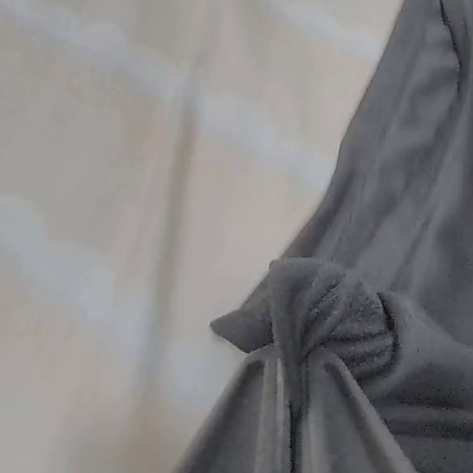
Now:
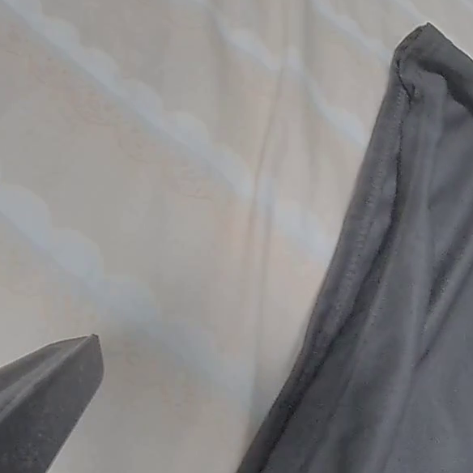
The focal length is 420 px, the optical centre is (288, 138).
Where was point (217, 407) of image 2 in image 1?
[112, 367]
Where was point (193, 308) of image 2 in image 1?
[87, 230]
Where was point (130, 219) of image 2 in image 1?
[24, 134]
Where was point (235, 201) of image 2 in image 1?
[154, 102]
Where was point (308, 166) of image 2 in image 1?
[256, 58]
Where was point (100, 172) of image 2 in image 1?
[0, 91]
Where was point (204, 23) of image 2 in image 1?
out of view
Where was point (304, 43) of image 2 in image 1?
out of view
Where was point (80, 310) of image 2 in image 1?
out of view
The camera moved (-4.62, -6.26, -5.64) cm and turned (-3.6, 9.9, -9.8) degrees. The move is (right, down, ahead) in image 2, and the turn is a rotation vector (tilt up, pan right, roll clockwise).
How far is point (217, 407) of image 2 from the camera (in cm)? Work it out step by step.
In image 1: (112, 367)
Lens distortion: too large to triangulate
Depth ≈ 15.1 cm
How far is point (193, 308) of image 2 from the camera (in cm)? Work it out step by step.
In image 1: (87, 230)
Lens distortion: too large to triangulate
Depth ≈ 16.7 cm
